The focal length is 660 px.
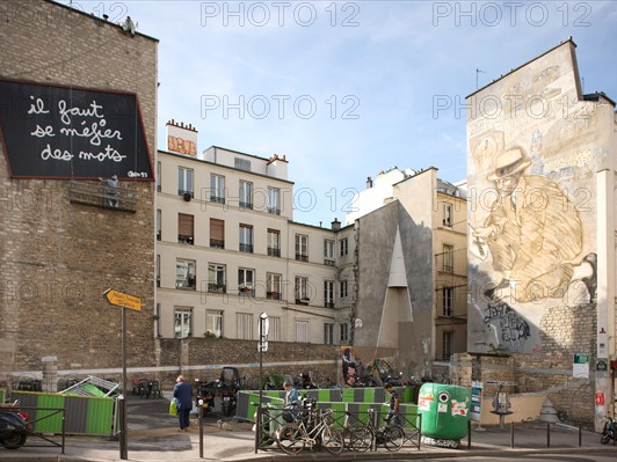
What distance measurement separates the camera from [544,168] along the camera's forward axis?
82.2ft

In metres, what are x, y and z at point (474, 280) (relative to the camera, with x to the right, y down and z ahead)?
(6.97, 2.09, 27.58)

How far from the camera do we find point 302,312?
32223 millimetres

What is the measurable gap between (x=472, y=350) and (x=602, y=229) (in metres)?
7.70

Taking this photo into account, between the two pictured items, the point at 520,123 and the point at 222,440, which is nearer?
the point at 222,440

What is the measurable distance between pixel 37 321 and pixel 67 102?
7831 mm

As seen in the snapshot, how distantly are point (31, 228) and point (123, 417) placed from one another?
13794mm

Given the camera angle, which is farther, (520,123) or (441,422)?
(520,123)

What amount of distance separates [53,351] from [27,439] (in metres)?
11.1

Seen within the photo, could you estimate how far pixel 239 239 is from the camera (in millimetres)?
30858

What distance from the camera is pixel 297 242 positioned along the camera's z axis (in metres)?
33.0

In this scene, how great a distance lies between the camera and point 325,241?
1337 inches

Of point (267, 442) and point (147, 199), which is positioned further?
point (147, 199)

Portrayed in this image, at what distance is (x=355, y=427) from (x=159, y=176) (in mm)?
18113

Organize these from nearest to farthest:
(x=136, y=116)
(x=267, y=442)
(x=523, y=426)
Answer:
(x=267, y=442), (x=523, y=426), (x=136, y=116)

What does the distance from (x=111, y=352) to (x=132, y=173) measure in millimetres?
6707

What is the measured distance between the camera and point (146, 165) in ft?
83.5

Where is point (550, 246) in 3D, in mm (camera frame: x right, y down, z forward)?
(8995, 561, 24484)

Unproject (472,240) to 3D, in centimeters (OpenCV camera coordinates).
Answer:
(695, 39, 2789)

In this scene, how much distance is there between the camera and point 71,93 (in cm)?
2394

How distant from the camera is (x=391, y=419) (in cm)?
1373

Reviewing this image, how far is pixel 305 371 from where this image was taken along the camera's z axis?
2628 centimetres

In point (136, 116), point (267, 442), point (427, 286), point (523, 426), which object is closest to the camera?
point (267, 442)
